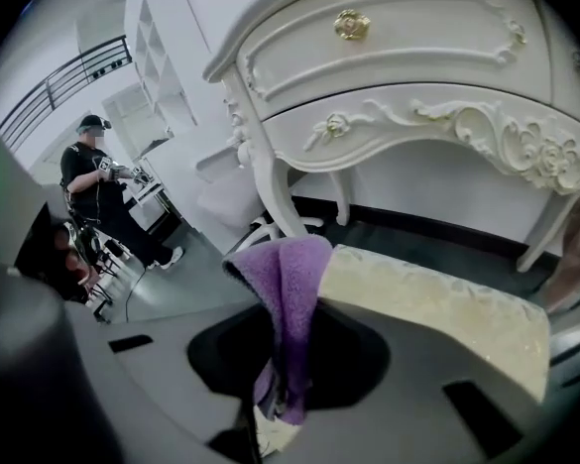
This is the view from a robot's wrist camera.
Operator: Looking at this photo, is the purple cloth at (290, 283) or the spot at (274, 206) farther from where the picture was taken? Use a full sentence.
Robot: Of the purple cloth at (290, 283) and the spot at (274, 206), the camera is farther from the spot at (274, 206).
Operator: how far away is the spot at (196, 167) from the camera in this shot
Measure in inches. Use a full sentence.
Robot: The distance from the camera to the spot at (196, 167) is 26.7 inches.
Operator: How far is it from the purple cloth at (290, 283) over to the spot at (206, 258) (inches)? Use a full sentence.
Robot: The spot at (206, 258) lies at a distance from the purple cloth at (290, 283) of about 44.6 inches.
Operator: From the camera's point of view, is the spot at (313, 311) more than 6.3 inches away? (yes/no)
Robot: No.
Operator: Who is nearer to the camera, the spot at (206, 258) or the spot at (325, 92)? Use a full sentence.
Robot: Out of the spot at (206, 258) and the spot at (325, 92), closest to the camera is the spot at (325, 92).
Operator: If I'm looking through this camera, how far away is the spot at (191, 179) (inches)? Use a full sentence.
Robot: From the viewpoint of this photo, the spot at (191, 179) is 27.3 inches away.
